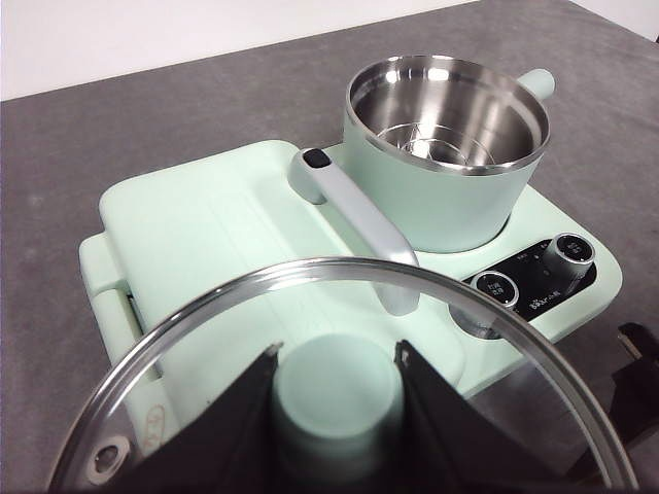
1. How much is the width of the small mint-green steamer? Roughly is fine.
14 cm
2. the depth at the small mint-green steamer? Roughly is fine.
43 cm
